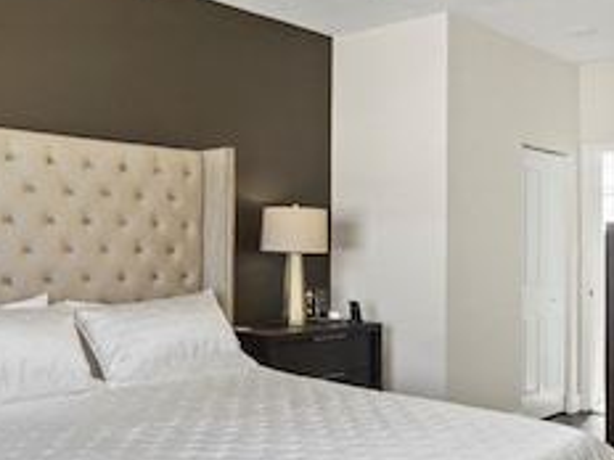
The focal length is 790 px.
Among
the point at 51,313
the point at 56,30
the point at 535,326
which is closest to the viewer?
the point at 51,313

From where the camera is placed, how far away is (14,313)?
2739 millimetres

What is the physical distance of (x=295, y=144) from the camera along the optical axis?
4.78 m

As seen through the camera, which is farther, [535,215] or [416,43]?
[535,215]

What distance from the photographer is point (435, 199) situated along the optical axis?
468cm

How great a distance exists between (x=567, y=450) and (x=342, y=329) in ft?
6.76

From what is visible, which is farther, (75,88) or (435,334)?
(435,334)

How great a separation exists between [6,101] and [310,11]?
1.99 metres

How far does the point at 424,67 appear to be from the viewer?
4.74 m

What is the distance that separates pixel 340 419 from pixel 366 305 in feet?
7.88

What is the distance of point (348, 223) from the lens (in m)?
5.01

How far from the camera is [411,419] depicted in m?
2.57

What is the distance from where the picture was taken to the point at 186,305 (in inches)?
133

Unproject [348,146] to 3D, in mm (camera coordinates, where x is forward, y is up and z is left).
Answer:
(5016, 518, -221)

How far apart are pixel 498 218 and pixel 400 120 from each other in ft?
3.11

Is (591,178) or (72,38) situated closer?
(72,38)

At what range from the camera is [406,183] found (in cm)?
479

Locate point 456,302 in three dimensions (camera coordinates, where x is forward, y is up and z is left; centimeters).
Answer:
(474, -41, -81)

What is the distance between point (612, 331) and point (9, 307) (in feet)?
8.42

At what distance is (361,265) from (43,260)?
90.1 inches

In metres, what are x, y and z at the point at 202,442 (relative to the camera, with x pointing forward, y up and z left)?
(2.19, -0.60, 0.30)

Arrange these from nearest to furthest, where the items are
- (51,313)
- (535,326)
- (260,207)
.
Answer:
(51,313)
(260,207)
(535,326)

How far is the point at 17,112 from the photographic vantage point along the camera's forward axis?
10.7 feet
